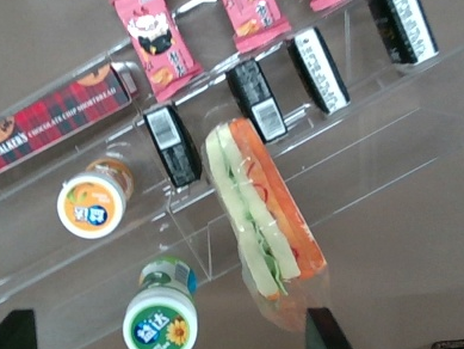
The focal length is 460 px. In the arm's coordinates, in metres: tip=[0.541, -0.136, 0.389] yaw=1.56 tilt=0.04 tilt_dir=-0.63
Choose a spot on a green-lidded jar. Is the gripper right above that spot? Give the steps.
Green-lidded jar: at (160, 322)
Where the gripper would land: (201, 166)
Offset right in the picture: about -0.029 m
Offset up in the picture: about -0.097 m
Picture right, in the arm's axes = (cos(yaw), sin(yaw)) = (cos(1.56), sin(1.56)) = (0.011, 1.000)
Picture up, in the arm's axes = (-sin(yaw), cos(yaw)) = (-1.000, 0.011)
Move = offset right * picture right + offset up * picture up = -0.029 * (0.011, 1.000) + (-0.097) * (-1.000, 0.011) = (0.097, -0.030) m
Goal = tip + move = (0.541, -0.136) + (0.097, -0.030) = (0.638, -0.166) m
Distance to move = sqrt(0.097^2 + (-0.030)^2) = 0.102 m
Lined up (within 0.02 m)? 0.102 >= 0.02, so no
